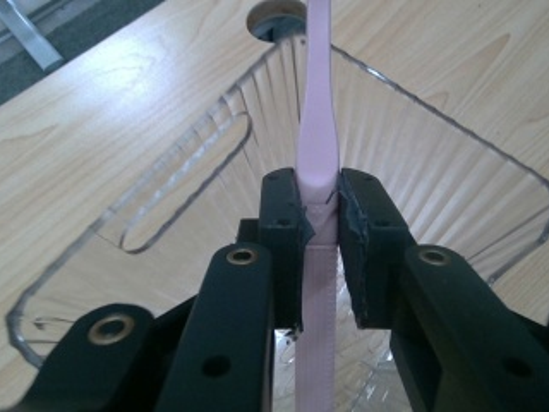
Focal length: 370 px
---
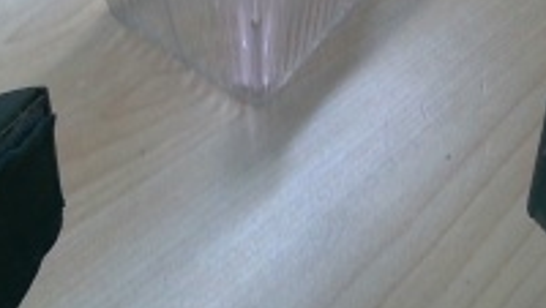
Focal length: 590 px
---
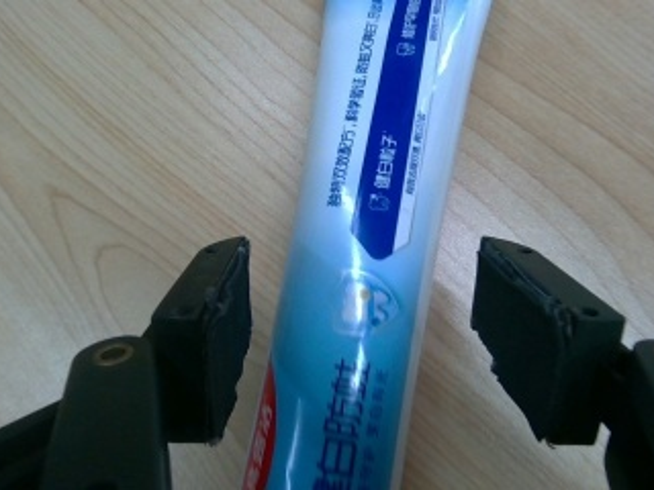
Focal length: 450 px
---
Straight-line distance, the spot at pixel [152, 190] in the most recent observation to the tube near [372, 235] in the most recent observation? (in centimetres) approx. 8.6 centimeters
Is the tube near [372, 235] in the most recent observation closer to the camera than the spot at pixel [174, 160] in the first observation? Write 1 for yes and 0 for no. 1
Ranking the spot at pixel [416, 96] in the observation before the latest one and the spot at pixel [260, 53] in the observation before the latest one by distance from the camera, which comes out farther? the spot at pixel [416, 96] in the observation before the latest one
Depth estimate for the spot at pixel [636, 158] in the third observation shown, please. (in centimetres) approx. 13.6 centimeters
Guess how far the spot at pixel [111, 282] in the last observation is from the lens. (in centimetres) approx. 14.7 centimeters
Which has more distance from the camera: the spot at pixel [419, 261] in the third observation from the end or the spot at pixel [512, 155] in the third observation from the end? the spot at pixel [512, 155] in the third observation from the end
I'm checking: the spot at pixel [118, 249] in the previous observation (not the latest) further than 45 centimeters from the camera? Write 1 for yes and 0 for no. 0
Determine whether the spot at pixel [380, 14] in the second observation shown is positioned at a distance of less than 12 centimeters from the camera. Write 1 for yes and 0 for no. 0
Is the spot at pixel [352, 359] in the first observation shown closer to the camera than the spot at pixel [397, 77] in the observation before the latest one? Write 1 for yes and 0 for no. 1
